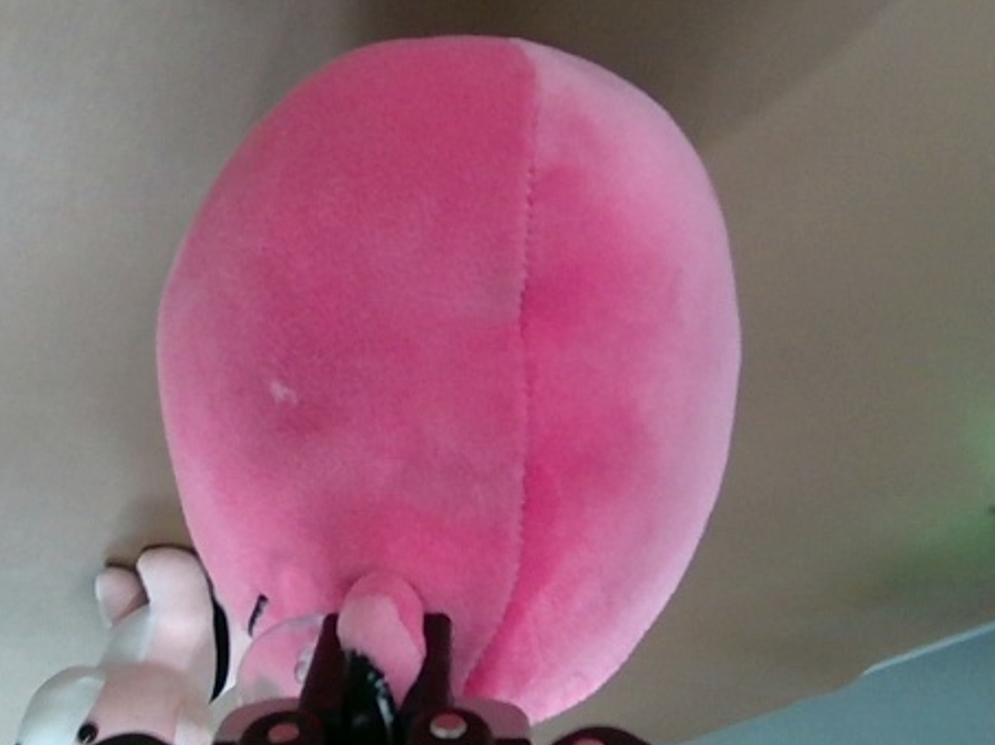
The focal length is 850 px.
How wide do my fingers need to spread to hold the pink toy at (x=449, y=328)? Answer: That'd be about 120 mm.
The pink toy at (x=449, y=328) — depth? Answer: About 152 mm from the camera.
